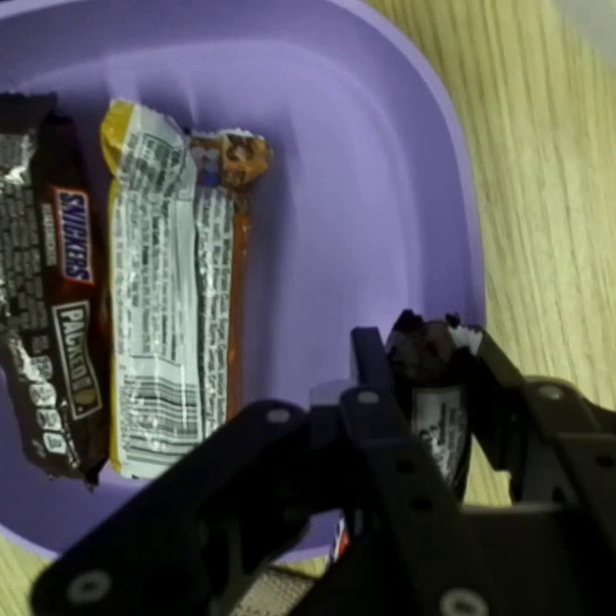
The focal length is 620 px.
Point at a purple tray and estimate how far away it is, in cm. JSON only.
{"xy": [296, 69], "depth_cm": 19.1}
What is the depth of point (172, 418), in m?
0.20
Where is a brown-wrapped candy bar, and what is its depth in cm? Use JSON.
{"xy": [33, 238], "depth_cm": 18.6}
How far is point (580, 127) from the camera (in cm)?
19.7
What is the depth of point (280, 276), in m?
0.21
